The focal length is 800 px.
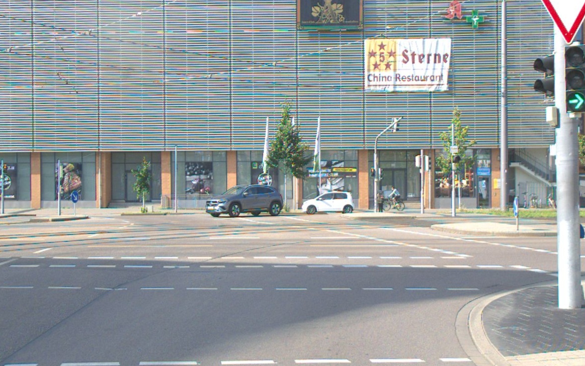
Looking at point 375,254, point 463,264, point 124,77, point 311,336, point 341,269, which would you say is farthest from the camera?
point 124,77

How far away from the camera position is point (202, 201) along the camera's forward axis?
65.3 m

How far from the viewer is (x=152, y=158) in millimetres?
67379

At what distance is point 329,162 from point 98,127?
19.0 m

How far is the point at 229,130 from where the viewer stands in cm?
6475

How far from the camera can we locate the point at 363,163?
215 ft

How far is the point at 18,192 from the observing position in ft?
214

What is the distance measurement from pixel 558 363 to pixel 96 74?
201 ft

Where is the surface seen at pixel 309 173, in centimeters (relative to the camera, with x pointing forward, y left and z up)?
(6537, -134, 74)

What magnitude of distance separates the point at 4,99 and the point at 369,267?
183 ft

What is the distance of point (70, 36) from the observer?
65.1 metres

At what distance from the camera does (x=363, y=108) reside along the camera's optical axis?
213 ft

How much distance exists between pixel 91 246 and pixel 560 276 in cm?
1076

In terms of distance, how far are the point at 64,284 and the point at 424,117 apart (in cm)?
5496

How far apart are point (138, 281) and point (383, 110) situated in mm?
53498

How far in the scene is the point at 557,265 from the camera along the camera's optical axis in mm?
15817

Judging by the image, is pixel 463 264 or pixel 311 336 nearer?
pixel 311 336

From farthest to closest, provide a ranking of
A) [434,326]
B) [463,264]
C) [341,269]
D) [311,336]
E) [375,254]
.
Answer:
[375,254] → [463,264] → [341,269] → [434,326] → [311,336]

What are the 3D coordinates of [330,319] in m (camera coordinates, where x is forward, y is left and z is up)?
(9.48, -0.45, -1.54)

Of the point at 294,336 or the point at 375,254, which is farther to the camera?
the point at 375,254

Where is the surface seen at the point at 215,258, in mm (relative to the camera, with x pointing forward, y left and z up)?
(16360, 1583, -1482)

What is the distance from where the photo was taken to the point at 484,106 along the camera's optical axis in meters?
65.0

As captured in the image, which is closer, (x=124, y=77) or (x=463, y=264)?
(x=463, y=264)
